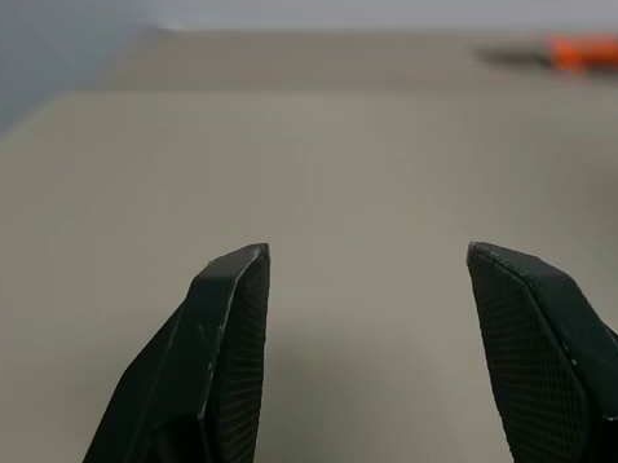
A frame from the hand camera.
Need depth of the spot at x=188, y=349 from the camera. Reply in plain English. Answer: The depth at the spot at x=188, y=349 is 2.6 in.
Let me check the distance from the spot at x=552, y=458 to the spot at x=586, y=314. Reply in plain English. Answer: A straight line from the spot at x=552, y=458 to the spot at x=586, y=314 would be 0.8 in long.
From the camera, how far is the spot at x=552, y=458? Reply in plain English. Answer: Along the camera's viewing axis, the spot at x=552, y=458 is 2.6 in out.
5 in: is the spot at x=586, y=314 farther than that from the camera? Return a boolean. Answer: False
What's the camera depth reading for the spot at x=211, y=269? Reply in plain English. Answer: Relative to the camera, the spot at x=211, y=269 sits at a depth of 3.3 in.
How far is the spot at x=577, y=303 away from the spot at x=248, y=435? Reply in plain English. Answer: The real-world distance between the spot at x=577, y=303 and the spot at x=248, y=435 is approximately 2.0 in.
